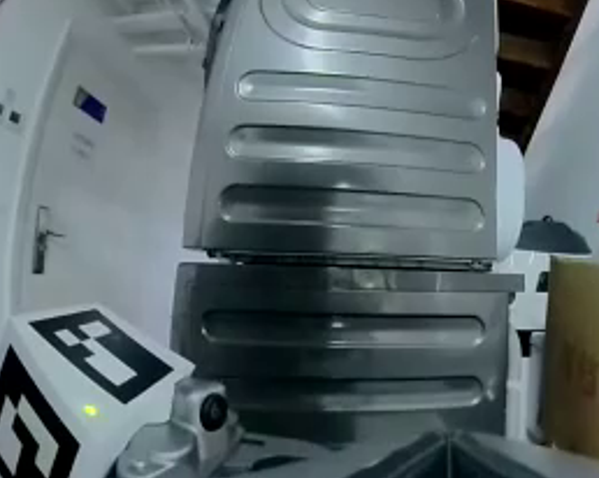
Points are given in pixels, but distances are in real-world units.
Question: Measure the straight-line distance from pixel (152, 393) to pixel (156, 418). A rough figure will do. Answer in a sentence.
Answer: The distance is about 1 cm.

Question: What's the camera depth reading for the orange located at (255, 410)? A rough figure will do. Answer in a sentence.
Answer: I can't see the orange here.

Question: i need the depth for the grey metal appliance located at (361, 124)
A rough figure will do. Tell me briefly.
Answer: Maybe 52 cm.

